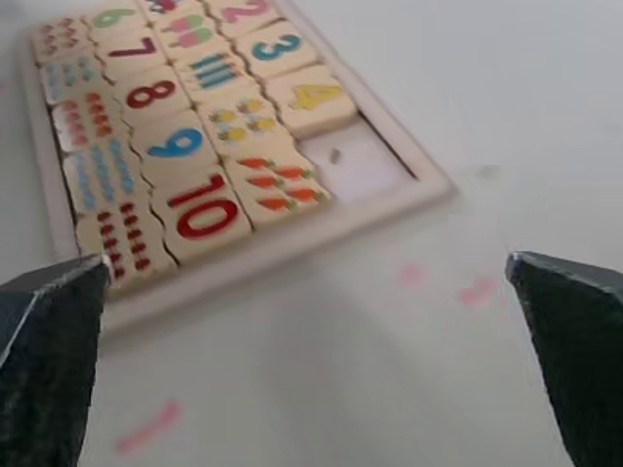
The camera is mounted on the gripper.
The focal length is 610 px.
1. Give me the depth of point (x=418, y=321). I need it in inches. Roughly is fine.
7
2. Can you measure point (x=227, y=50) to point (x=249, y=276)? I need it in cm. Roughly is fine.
12
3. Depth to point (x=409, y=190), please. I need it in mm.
209
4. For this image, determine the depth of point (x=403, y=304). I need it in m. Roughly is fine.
0.18
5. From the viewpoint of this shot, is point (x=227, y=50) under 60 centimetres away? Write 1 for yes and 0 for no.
1
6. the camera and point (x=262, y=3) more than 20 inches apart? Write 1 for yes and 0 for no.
0
